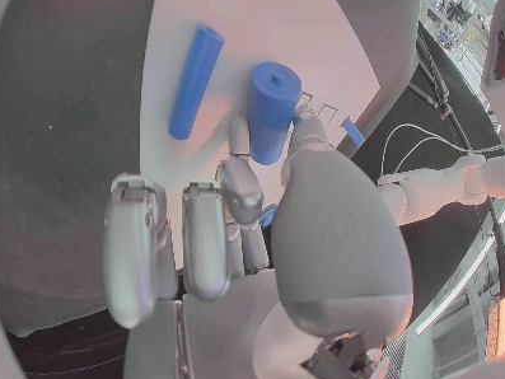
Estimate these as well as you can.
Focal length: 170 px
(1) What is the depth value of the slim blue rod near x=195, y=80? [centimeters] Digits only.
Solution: 8.1
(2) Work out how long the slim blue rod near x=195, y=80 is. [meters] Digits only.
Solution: 0.056
